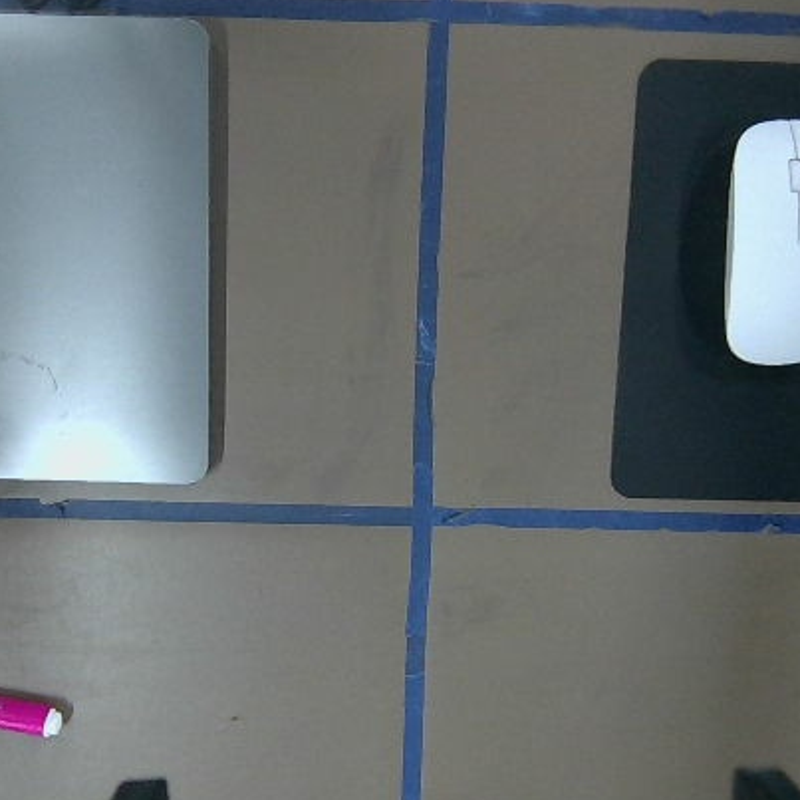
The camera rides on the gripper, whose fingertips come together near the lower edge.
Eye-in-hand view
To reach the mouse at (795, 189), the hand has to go right.
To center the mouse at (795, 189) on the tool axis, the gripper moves 17.3 cm to the right and 15.4 cm up.
